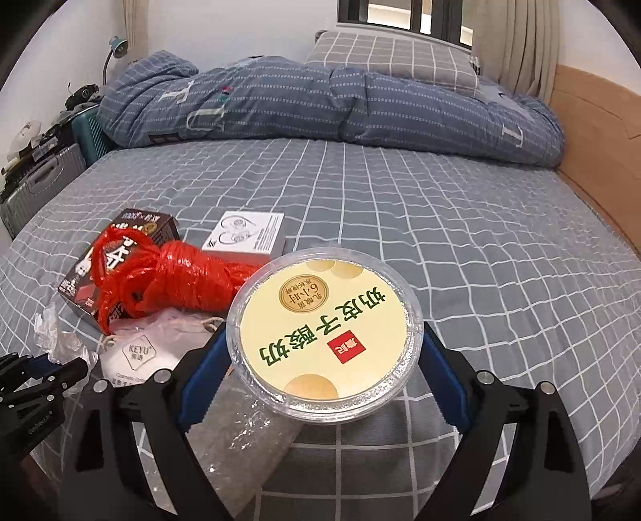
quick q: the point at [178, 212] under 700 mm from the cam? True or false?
True
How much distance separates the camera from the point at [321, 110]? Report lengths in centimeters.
Estimated at 55.5 cm.
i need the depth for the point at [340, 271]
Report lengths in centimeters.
Somewhere near 11.8 cm.
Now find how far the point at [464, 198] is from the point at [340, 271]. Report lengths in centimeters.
I get 41.9 cm.
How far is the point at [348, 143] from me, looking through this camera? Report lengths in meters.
Maybe 0.631 m.
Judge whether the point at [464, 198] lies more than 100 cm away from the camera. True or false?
False
